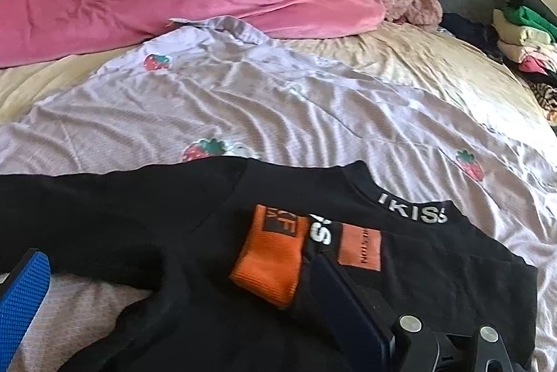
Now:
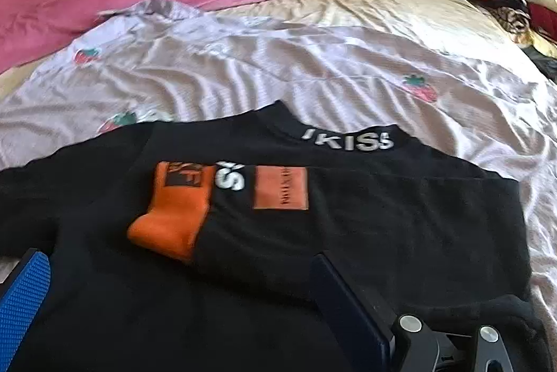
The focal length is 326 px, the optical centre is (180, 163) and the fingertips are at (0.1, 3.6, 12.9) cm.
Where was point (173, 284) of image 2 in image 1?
[263, 325]
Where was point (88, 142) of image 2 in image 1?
[178, 166]
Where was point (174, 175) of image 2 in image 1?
[272, 220]
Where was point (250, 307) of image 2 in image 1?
[332, 353]
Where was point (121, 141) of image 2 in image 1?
[214, 172]
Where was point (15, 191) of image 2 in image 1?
[95, 202]
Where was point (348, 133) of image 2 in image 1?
[414, 202]
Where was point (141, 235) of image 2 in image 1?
[246, 278]
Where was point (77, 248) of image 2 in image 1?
[178, 281]
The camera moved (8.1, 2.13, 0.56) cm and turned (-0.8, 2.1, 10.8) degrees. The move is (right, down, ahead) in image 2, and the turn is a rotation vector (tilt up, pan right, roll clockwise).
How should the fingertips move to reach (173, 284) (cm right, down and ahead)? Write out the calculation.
Same point in image 1: (263, 325)
Lens distortion: too large to triangulate
Depth by eye ≈ 20.5 cm
Right of the camera ≈ -0.5 cm
Down from the camera ≈ 8.0 cm
From the fingertips = (right, down, depth) − fingertips = (-0.5, 8.0, 20.5) − (0.1, 3.6, 12.9) = (-0.6, 4.4, 7.6) cm
Between the fingers? no
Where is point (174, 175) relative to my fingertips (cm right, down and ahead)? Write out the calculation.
Same point in image 1: (272, 220)
Lens distortion: small
Corrected for the turn = (272, 220) rotated by (0.8, -2.1, -10.8) degrees = (268, 198)
Shift in x = 268 − 174 = 94 px
Pixels from centre = 268 − 180 = 88 px
Depth = (focal length × move right − pixels from centre × move ahead) ÷ shift = (326 × 8.1 − 88 × 0.56) ÷ 94 = (2640.6 − 49.28) ÷ 94 = 2591.32 ÷ 94 = 27.6 cm
Right of the camera = (x − centre x) × depth ÷ focal length = (174 − 180) × 27.6 ÷ 326 = -0.5 cm
Down from the camera = (y − centre y) × depth ÷ focal length = (175 − 163) × 27.6 ÷ 326 = 1.0 cm
From the fingertips = (right, down, depth) − fingertips = (-0.5, 1.0, 27.6) − (0.1, 3.6, 12.9) = (-0.6, -2.6, 14.7) cm
Between the fingers? no
